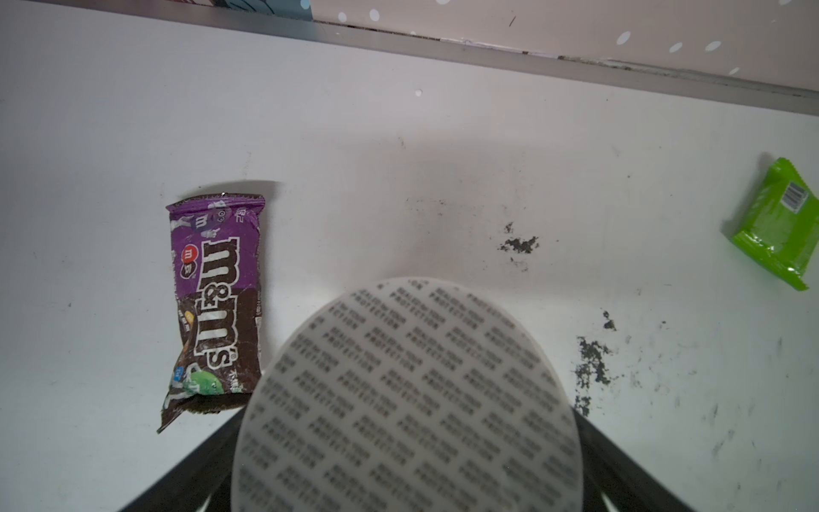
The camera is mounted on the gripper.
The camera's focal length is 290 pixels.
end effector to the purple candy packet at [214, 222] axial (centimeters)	10
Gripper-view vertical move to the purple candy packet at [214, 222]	up
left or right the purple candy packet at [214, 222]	left
